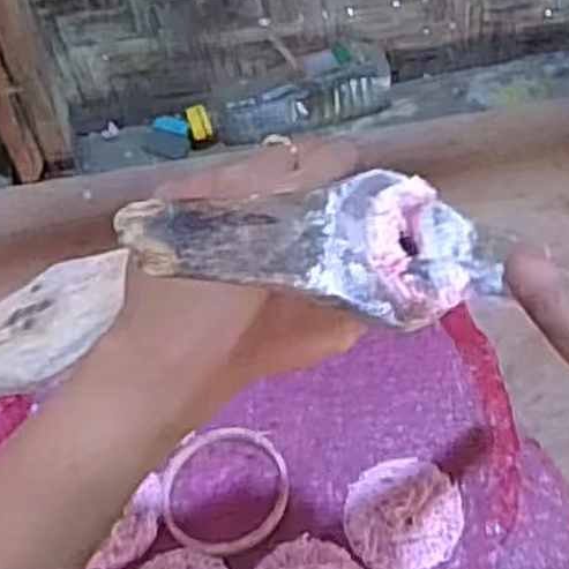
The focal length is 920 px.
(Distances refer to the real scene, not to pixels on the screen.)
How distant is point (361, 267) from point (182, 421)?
0.095m

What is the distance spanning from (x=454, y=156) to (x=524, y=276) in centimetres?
56.3

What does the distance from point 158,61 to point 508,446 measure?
591 mm

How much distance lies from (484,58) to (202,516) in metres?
0.667

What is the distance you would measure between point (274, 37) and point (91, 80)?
0.206m

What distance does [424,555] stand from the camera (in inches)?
23.40

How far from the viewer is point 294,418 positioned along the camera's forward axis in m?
0.674

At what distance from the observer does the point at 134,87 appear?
3.390 ft

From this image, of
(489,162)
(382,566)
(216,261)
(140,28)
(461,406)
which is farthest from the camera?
(140,28)

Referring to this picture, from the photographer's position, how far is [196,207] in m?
0.284

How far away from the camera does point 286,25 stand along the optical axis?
3.264 ft

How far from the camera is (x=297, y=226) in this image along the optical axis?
0.324 m

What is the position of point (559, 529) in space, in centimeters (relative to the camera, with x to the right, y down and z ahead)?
(18.2, 16.2, 60.6)

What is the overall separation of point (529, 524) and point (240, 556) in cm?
19.0

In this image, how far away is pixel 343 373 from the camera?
27.40 inches

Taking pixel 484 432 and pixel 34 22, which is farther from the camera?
pixel 34 22

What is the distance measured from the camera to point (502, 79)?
1.048 m

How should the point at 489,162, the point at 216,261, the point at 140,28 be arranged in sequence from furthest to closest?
the point at 140,28, the point at 489,162, the point at 216,261

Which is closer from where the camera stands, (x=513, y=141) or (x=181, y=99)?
(x=513, y=141)

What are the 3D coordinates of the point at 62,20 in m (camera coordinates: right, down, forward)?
(-0.230, -0.275, 0.967)

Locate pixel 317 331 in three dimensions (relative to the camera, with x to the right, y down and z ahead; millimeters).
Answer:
(14, 19, 373)

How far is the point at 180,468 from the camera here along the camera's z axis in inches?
25.95

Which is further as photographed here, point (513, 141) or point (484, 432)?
point (513, 141)
